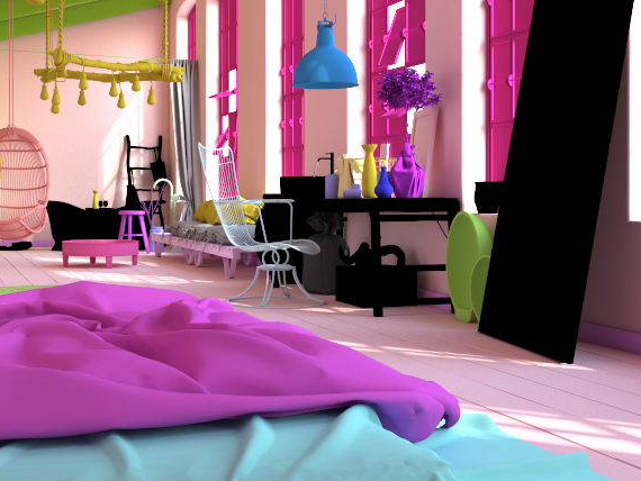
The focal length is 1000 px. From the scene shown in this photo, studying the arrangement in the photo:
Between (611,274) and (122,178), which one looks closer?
(611,274)

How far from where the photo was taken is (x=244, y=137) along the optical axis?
11.9 metres

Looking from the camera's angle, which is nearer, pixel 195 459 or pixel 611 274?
pixel 195 459

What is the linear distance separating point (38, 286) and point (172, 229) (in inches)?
161

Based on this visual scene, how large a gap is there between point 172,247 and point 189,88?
226 cm

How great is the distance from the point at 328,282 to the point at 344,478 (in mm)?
5897

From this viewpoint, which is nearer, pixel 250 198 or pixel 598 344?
pixel 598 344

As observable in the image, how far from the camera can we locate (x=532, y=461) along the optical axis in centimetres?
314

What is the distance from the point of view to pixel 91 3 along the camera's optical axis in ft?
49.1

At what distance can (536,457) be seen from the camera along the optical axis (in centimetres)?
316

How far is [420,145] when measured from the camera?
24.9 ft

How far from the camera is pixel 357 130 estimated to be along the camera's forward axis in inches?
358

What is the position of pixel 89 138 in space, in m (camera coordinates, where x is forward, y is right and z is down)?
(15.23, -3.59, -1.58)

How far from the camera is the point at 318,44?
7.78m

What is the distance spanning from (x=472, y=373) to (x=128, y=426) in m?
2.63

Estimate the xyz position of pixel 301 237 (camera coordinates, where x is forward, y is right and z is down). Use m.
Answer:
(9.12, -0.17, -0.03)

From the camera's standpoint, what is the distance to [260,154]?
1139 centimetres

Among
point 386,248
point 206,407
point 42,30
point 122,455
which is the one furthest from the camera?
point 42,30

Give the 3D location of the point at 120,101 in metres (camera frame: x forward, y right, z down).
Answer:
(11.34, -2.31, -1.61)

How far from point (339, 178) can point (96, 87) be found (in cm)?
817

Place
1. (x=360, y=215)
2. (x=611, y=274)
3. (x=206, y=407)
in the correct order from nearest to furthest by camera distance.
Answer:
(x=206, y=407) < (x=611, y=274) < (x=360, y=215)

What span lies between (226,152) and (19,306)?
34.1ft

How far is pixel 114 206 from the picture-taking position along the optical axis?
15.4m
